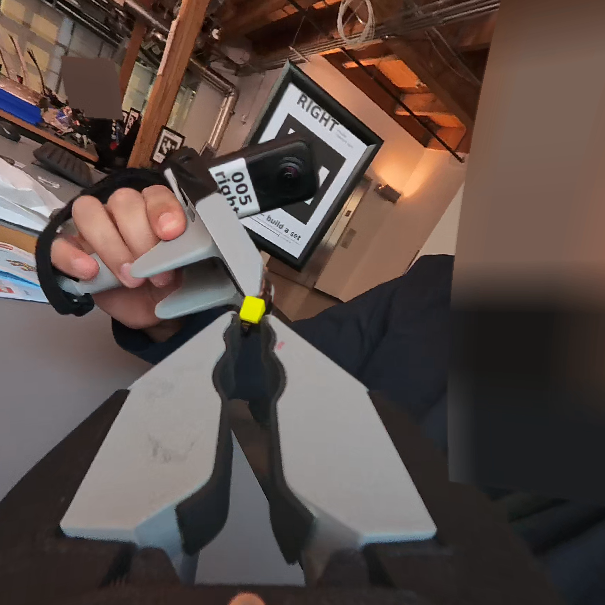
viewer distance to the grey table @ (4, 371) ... 253 millimetres
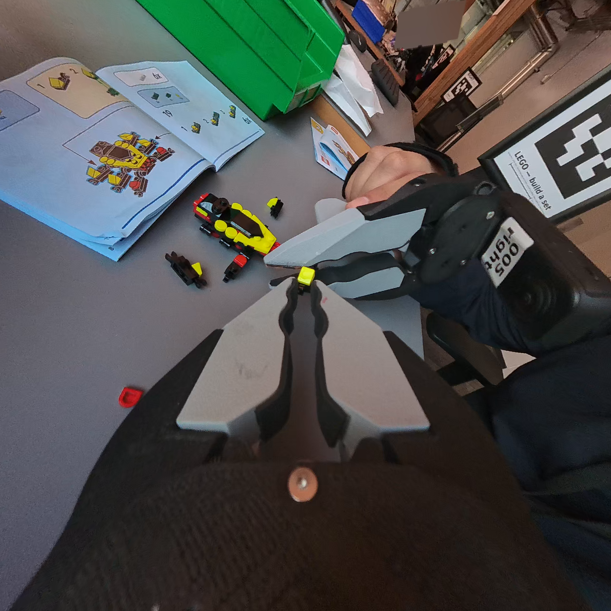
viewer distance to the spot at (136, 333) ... 132 millimetres
